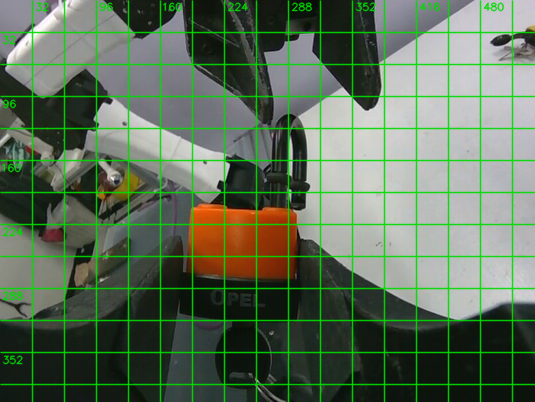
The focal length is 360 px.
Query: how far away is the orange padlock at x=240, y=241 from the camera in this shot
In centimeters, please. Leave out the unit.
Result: 14
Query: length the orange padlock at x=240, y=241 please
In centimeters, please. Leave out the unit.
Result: 4
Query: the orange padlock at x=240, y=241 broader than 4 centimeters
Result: no
